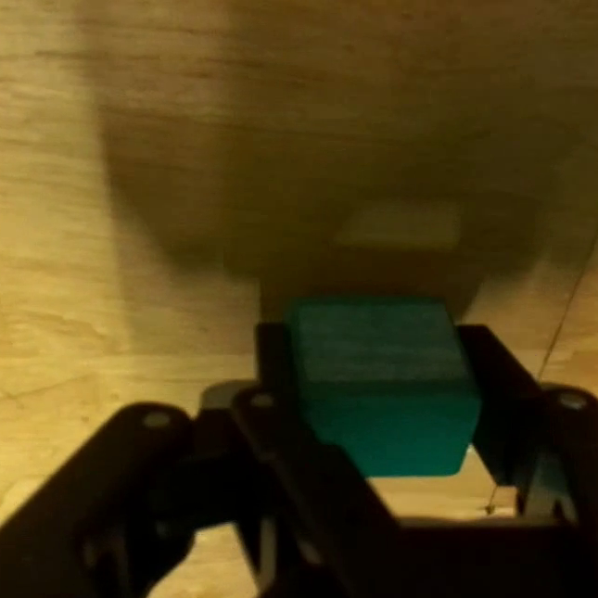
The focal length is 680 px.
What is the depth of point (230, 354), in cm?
16.9
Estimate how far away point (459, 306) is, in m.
0.163
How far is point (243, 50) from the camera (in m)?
0.126
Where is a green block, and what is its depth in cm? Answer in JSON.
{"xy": [388, 386], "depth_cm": 13.2}
